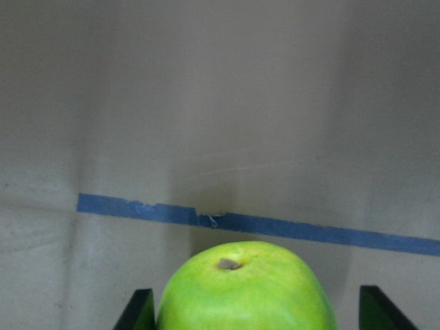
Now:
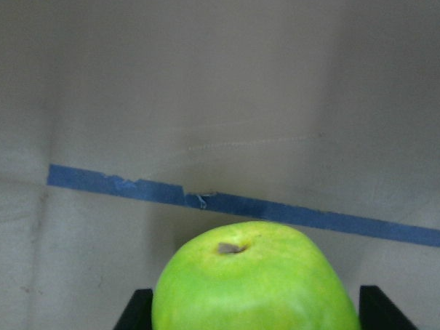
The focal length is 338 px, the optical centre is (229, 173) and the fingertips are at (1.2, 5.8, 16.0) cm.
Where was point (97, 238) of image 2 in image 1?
[120, 257]
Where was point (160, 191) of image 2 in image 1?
[175, 213]
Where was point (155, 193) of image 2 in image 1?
[171, 215]
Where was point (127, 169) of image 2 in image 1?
[146, 195]
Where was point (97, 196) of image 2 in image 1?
[120, 220]
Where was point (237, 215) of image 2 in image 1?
[244, 232]
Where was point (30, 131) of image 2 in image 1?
[62, 165]
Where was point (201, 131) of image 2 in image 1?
[210, 158]
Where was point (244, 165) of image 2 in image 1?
[249, 187]
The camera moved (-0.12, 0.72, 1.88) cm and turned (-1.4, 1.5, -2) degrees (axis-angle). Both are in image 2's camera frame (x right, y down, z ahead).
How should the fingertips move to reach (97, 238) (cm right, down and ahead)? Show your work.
Match in image 1: (120, 257)
Lens distortion: small
Without the rotation = (120, 257) rotated by (1.4, -1.5, 2) degrees = (108, 245)
Shift in x = 108 − 97 = 11 px
Pixels from centre = 108 − 229 = -121 px
Depth = (focal length × move right − pixels from centre × move ahead) ÷ shift = (338 × (-0.12) − (-121) × 1.88) ÷ 11 = (-40.56 − (-227.48)) ÷ 11 = 186.92 ÷ 11 = 17.0 cm
Right of the camera = (x − centre x) × depth ÷ focal length = (97 − 229) × 17.0 ÷ 338 = -6.6 cm
Down from the camera = (y − centre y) × depth ÷ focal length = (238 − 173) × 17.0 ÷ 338 = 3.3 cm
From the fingertips = (right, down, depth) − fingertips = (-6.6, 3.3, 17.0) − (1.2, 5.8, 16.0) = (-7.8, -2.5, 1.0) cm
Between the fingers? no
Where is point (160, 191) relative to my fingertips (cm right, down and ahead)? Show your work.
Match in image 1: (175, 213)
Lens distortion: small
Without the rotation = (175, 213) rotated by (1.4, -1.5, 2) degrees = (165, 203)
Shift in y = 203 − 191 = 12 px
Pixels from centre = 203 − 173 = 30 px
Depth = (focal length × move down − pixels from centre × move ahead) ÷ shift = (338 × 0.72 − 30 × 1.88) ÷ 12 = (243.36 − 56.4) ÷ 12 = 186.96 ÷ 12 = 15.6 cm
Right of the camera = (x − centre x) × depth ÷ focal length = (160 − 229) × 15.6 ÷ 338 = -3.2 cm
Down from the camera = (y − centre y) × depth ÷ focal length = (191 − 173) × 15.6 ÷ 338 = 0.8 cm
From the fingertips = (right, down, depth) − fingertips = (-3.2, 0.8, 15.6) − (1.2, 5.8, 16.0) = (-4.4, -5.0, -0.4) cm
Between the fingers? no
